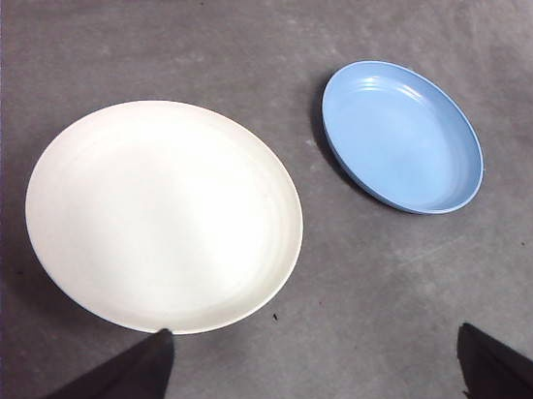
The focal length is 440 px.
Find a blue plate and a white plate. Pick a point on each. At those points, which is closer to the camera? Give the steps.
Blue plate: at (399, 135), depth ≈ 50.4 cm
White plate: at (165, 212), depth ≈ 35.9 cm
Compare the depths: 35.9 < 50.4
Closer to the camera: white plate
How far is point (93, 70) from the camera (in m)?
0.39
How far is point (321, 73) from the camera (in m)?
0.51
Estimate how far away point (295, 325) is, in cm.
36.2
